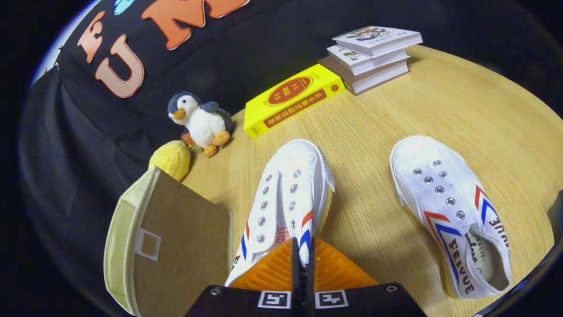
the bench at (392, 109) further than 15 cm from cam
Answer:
yes
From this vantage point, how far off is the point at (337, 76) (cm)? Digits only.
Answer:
41.0
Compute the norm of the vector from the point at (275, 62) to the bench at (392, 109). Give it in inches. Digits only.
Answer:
19.9
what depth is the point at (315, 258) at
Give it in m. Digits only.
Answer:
0.108
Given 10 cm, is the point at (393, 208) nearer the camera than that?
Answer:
no
